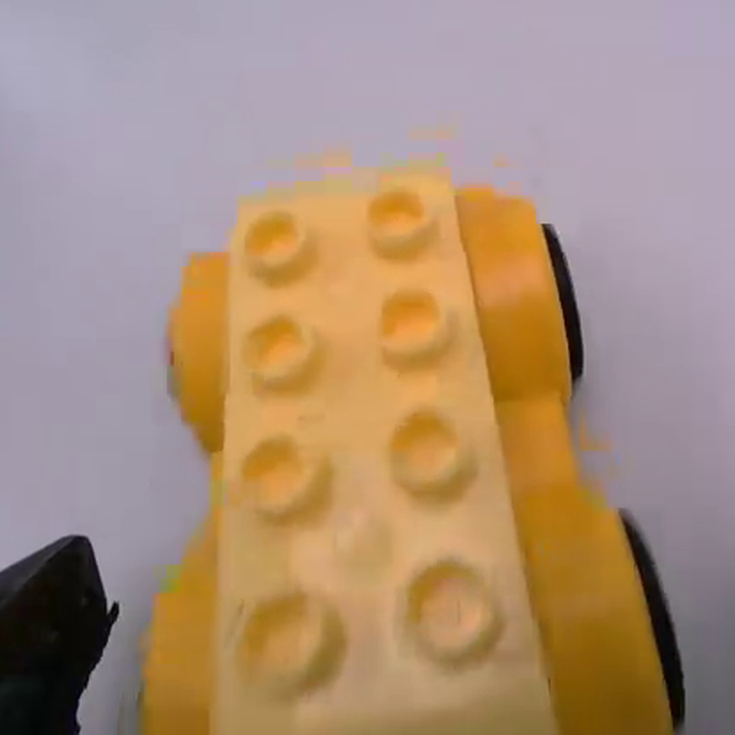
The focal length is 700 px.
the taxi at (375, 467) lateral offset from jaws (centimetres):
0.7 left
Fingers up or down in cam image for the taxi at (375, 467):
up
